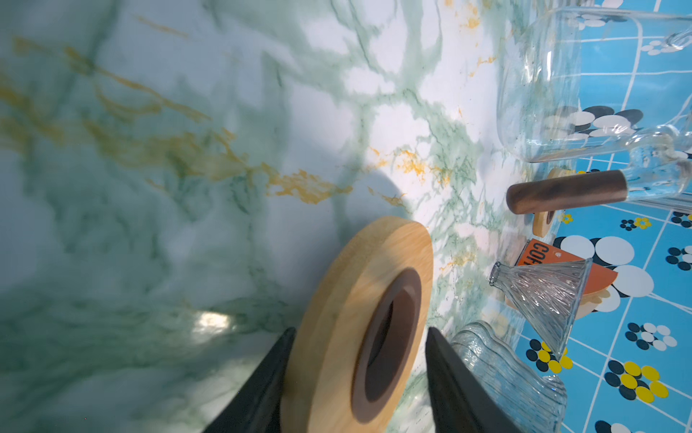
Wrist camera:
- Depth of the dark wooden handle from the viewer? A rough figure will do.
- about 6 in
- I'm wondering whether the dark wooden handle is less wide than 0.3 in. Yes or no?
- no
